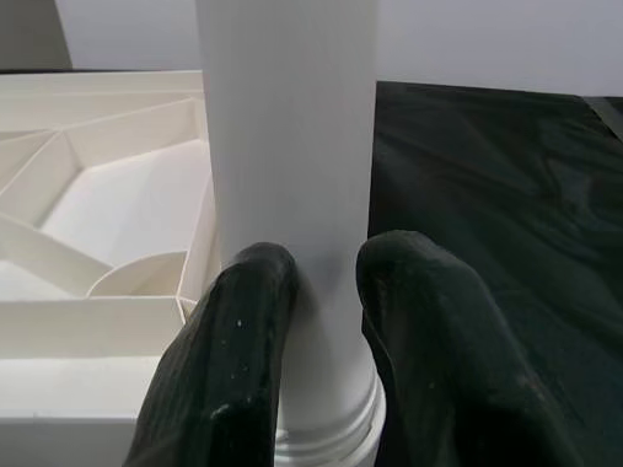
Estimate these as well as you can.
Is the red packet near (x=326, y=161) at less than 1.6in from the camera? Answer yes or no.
There isn't a red packet in this view.

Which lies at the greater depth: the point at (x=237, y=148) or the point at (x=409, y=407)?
The point at (x=237, y=148), I'd say.

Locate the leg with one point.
(x=289, y=101)

